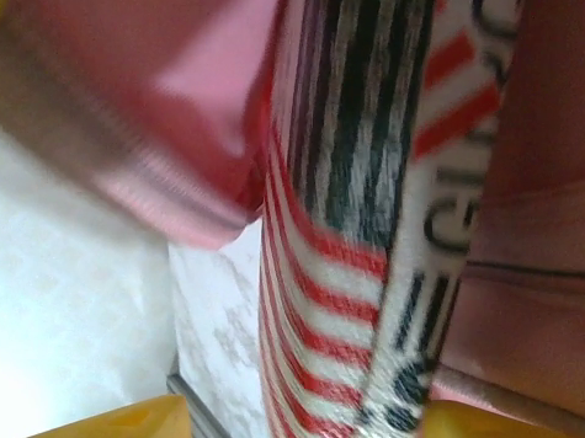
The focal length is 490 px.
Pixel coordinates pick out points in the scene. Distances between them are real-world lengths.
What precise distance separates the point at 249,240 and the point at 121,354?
40.9cm

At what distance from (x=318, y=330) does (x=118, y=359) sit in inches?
28.23

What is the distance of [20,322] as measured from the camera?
64.4 cm

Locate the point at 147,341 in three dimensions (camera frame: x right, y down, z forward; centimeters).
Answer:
(-22.1, 18.6, 73.5)

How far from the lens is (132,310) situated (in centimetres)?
71.8

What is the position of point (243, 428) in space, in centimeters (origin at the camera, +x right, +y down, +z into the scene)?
(-5.1, 21.6, 49.0)

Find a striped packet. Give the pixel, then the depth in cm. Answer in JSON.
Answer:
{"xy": [341, 207], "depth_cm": 6.9}

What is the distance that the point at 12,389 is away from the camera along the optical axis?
2.119ft

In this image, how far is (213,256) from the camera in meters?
0.51

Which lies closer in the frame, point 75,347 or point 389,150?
point 389,150

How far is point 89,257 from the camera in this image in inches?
26.85

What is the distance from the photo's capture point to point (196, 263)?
56.3 centimetres

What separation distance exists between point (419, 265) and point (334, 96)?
0.03 m

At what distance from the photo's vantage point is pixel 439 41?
60mm

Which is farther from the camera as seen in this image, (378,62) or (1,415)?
(1,415)

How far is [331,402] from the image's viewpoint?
82 mm

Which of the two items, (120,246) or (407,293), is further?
(120,246)

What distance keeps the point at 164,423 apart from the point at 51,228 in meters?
0.65
